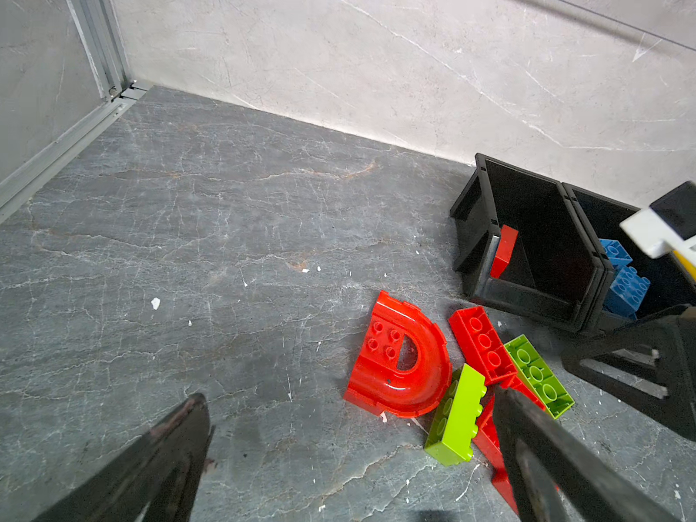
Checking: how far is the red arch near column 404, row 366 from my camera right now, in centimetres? 26.5 cm
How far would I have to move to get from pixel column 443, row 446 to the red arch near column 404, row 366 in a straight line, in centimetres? 6.8 cm
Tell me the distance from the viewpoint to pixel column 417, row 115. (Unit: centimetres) 48.0 cm
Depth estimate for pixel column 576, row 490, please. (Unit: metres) 0.062 m
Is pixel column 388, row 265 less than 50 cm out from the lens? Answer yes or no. Yes
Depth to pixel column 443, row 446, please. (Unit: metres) 0.208 m
